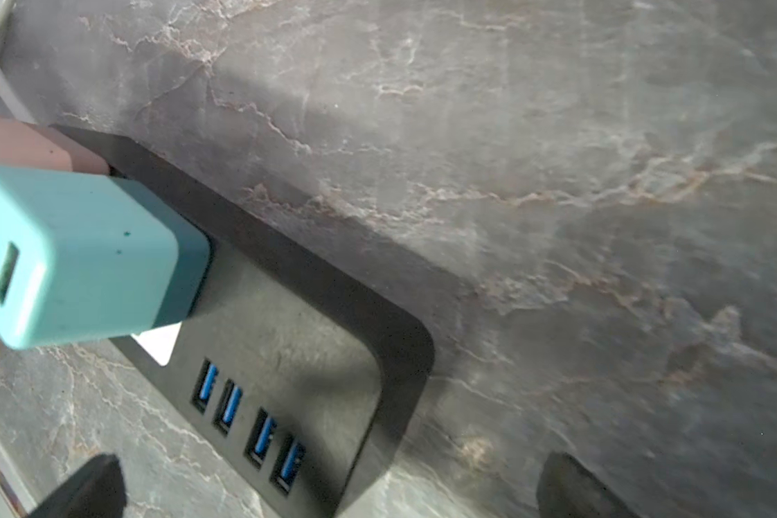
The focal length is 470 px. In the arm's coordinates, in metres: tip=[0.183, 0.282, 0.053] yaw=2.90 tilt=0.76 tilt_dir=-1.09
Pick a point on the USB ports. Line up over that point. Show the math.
USB ports: pixel (261, 438)
Where the gripper would land: (352, 458)
Gap right in the image ≈ -0.027 m
Gap up in the image ≈ -0.002 m
Image right, in the arm's axes = (cos(yaw), sin(yaw)) = (cos(2.90), sin(2.90)) = (-0.971, 0.239)
Image up, in the arm's axes = (-sin(yaw), cos(yaw)) = (-0.239, -0.971)
Move = gap right × image right + gap up × image up = -0.027 × (-0.971, 0.239) + (-0.002) × (-0.239, -0.971) = (0.027, -0.005) m
Goal = tip + move = (0.183, 0.282) + (0.027, -0.005) = (0.210, 0.277) m
Distance to move = √(0.027² + (-0.005)²) = 0.027 m
Already lined up (within 0.02 m)? 0.027 ≥ 0.02, so no
